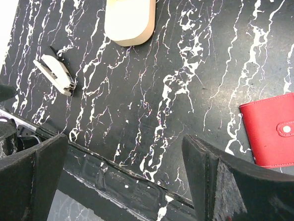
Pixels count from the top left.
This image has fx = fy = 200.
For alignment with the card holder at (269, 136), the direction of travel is right.
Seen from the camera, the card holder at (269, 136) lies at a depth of 29.6 centimeters.
